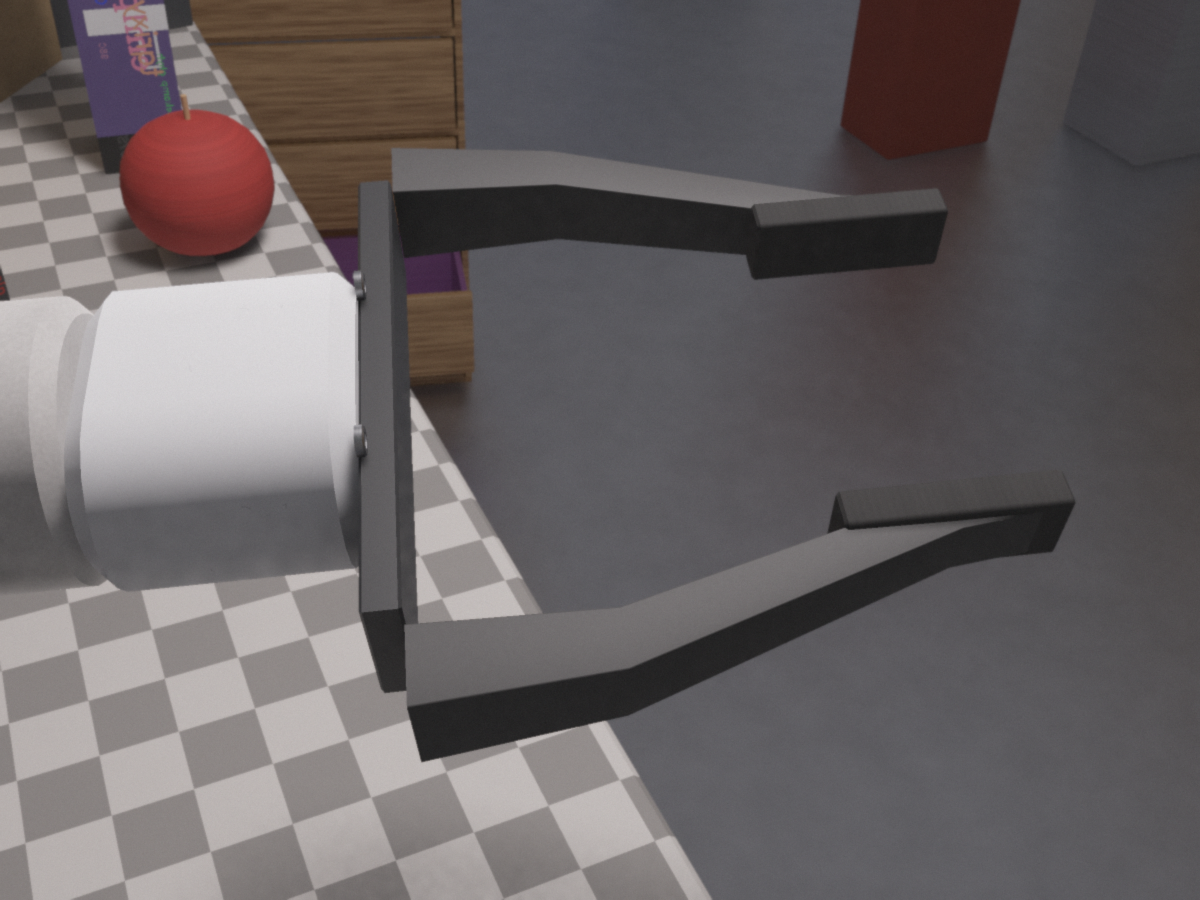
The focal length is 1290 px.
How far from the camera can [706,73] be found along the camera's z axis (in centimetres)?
307.8

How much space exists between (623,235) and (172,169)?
1.105 feet

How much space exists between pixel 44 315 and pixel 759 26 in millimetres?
3355

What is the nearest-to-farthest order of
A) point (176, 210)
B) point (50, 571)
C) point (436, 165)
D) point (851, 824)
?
point (50, 571) → point (436, 165) → point (176, 210) → point (851, 824)

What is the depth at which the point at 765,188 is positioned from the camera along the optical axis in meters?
0.244

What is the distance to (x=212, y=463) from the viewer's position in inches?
7.55

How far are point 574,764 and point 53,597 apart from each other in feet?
0.568

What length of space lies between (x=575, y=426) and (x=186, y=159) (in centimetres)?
144.5

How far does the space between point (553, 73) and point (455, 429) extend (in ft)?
4.575

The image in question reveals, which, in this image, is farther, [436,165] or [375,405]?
[436,165]

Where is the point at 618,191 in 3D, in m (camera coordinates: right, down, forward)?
(0.003, -0.048, 0.242)

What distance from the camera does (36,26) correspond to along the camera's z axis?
705mm

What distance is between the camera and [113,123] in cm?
61.1

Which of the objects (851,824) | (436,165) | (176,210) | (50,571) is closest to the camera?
(50,571)

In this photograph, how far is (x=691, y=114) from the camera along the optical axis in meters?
2.888

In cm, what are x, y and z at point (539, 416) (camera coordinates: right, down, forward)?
(-9.3, -5.1, 198.1)

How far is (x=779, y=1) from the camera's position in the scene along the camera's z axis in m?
3.495

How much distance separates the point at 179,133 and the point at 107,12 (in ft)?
0.312

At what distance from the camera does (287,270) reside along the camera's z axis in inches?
22.08

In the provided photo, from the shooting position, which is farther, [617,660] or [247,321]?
[247,321]

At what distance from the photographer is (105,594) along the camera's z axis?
40.3 cm

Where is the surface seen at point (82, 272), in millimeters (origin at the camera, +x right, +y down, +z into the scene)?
(-221, -76, 553)

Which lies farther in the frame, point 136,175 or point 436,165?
point 136,175
